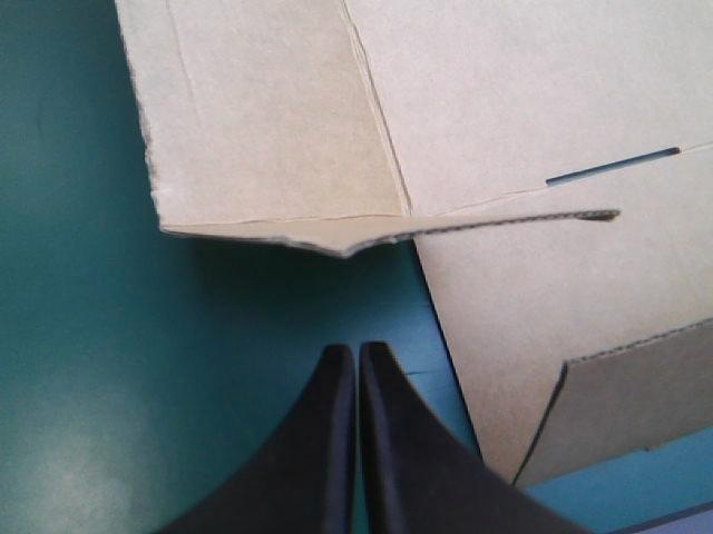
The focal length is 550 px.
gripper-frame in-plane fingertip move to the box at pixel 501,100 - Right: 6 cm, then up: 4 cm.
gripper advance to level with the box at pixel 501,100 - 14 cm.
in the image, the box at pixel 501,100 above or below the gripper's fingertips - Above.
